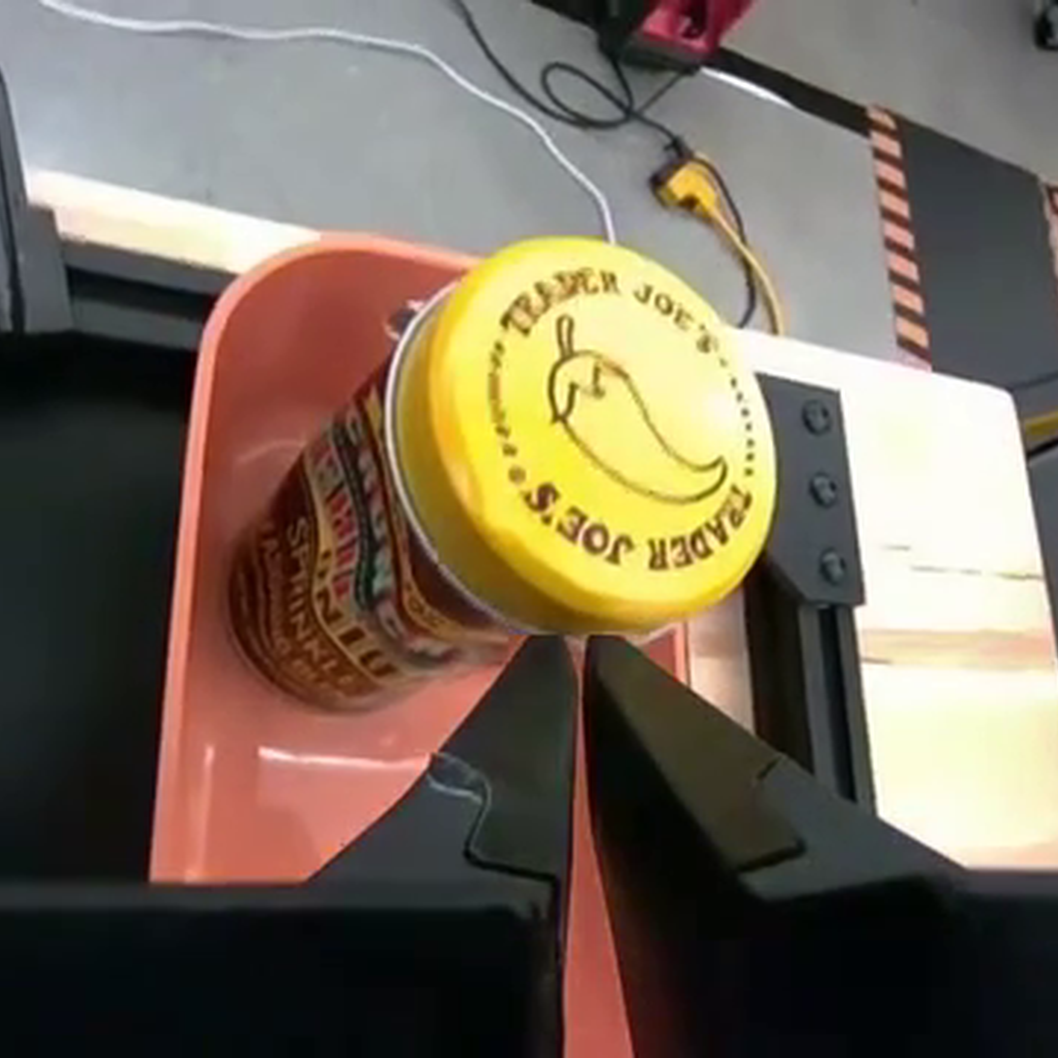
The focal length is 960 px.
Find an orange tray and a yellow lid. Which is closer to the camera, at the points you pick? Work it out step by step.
Orange tray: at (283, 777), depth ~ 18.7 cm
Yellow lid: at (583, 421), depth ~ 11.1 cm
Compare the depths: 11.1 < 18.7
Closer: yellow lid
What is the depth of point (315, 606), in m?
0.15
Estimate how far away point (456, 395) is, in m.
0.11
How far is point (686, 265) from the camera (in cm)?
145.4
